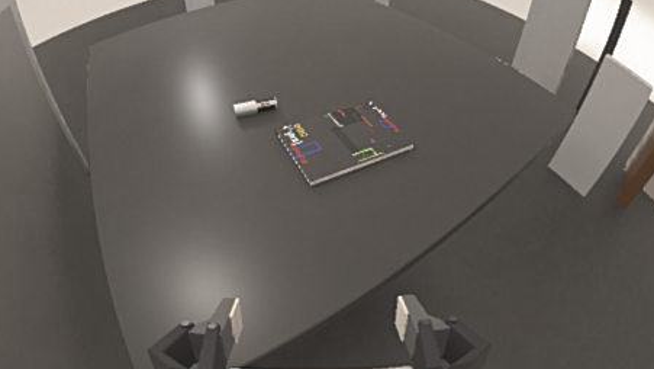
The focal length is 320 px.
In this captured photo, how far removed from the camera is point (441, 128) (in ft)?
1.68

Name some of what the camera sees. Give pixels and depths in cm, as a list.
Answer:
- battery (255, 106): 50.2 cm
- book (342, 143): 45.8 cm

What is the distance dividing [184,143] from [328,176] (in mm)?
232

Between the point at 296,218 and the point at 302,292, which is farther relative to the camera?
the point at 296,218

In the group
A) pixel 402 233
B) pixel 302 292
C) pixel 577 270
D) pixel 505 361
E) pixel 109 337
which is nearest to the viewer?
pixel 302 292

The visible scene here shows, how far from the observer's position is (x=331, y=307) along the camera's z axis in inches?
12.10

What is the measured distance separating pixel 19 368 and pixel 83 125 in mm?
1805

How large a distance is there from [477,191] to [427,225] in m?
0.11

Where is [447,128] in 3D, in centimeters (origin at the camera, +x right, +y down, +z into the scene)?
(20.4, -9.3, 51.3)

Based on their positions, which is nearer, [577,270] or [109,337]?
[109,337]

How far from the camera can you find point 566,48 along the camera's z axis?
1.60m

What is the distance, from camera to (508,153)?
0.48 meters

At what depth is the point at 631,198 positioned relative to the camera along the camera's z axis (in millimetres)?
1214

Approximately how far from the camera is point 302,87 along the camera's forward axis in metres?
0.58

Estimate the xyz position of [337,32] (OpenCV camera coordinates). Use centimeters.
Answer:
(2.9, -39.3, 77.4)

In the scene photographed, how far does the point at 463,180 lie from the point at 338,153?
18.3cm

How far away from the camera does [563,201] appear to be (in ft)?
4.28

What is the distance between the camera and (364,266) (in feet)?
1.11
